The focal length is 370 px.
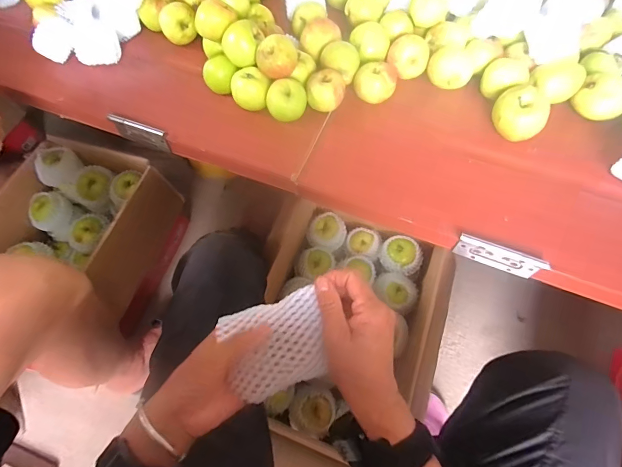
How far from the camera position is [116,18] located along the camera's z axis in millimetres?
648

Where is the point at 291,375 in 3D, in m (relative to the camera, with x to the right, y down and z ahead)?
(-0.018, 0.120, 0.329)

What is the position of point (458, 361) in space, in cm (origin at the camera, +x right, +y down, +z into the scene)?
(31.2, 26.6, 81.2)

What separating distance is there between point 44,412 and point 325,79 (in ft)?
2.783

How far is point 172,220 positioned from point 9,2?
0.586 meters

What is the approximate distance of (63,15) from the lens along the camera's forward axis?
63.5 cm

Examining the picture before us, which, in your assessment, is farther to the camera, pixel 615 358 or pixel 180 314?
pixel 615 358

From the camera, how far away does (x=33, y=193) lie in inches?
30.61

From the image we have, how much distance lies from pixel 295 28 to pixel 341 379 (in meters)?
0.568

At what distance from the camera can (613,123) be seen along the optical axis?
53.4 centimetres

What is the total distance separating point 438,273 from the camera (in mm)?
629

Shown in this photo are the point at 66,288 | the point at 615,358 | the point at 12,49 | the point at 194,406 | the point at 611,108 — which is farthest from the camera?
the point at 615,358

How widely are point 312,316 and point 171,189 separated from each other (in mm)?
538

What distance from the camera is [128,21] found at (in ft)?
2.132

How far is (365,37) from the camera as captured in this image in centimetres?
58.0

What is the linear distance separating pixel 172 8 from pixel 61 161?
40.2 cm

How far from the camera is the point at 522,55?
22.30 inches

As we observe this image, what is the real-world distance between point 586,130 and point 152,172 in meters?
0.753

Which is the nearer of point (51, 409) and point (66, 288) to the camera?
point (66, 288)

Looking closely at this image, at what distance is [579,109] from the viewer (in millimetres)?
541

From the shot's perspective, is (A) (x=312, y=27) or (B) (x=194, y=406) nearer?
(B) (x=194, y=406)

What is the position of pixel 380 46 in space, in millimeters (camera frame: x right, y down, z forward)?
(114, -308, 584)

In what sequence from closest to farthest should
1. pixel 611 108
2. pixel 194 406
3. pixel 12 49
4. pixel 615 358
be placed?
pixel 194 406 → pixel 611 108 → pixel 12 49 → pixel 615 358
